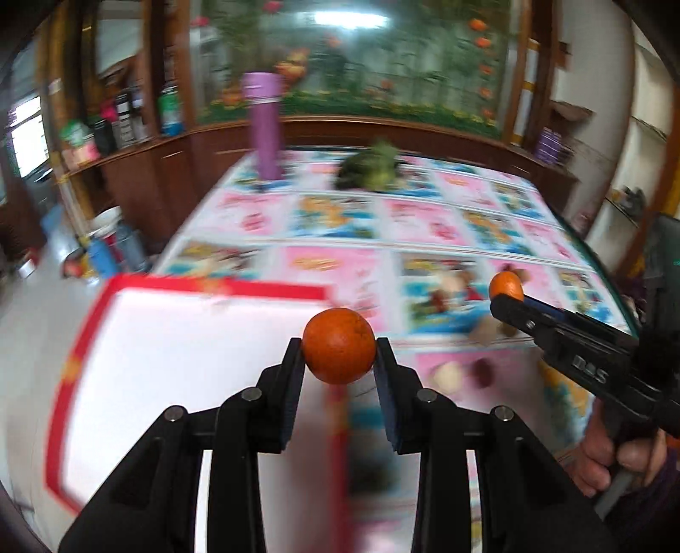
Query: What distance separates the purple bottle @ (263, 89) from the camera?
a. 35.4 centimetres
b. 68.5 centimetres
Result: a
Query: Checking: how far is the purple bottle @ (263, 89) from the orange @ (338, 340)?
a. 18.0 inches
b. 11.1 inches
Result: a
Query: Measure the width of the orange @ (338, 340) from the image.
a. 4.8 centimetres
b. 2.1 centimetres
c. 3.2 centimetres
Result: c
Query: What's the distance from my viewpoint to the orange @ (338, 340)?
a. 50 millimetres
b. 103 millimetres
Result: b
